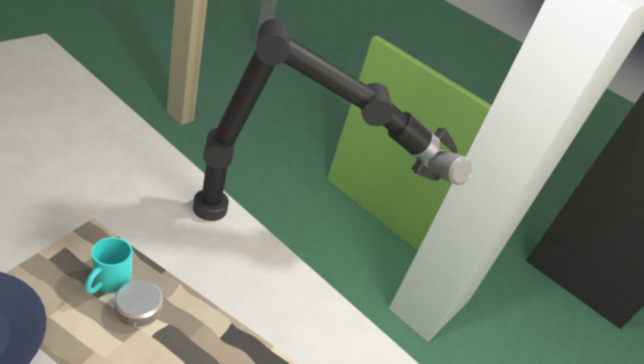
Of the can @ [138, 303] and the surface at [443, 192], which lies nearer to the camera?
the can @ [138, 303]
Of the mug @ [110, 273] and the surface at [49, 152], which lies nearer to the camera?
the mug @ [110, 273]
Of the surface at [134, 174] and the surface at [398, 120], which lies nearer to the camera?
the surface at [398, 120]
Of the surface at [218, 186] and the surface at [105, 239], which lies nearer to the camera?
the surface at [105, 239]
If I drew a straight line from the surface at [105, 239] to the jar @ [450, 167], how long would it be? I need it in meters.
0.695m
How far would I have to move to get from the can @ [138, 303] to the mug @ [110, 273] in a straight line? I need it in meters.
0.076m
